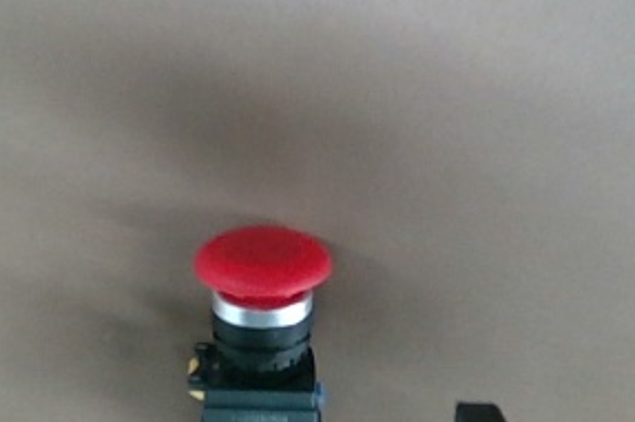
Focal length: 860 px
the red cap width estimate ... 37 mm
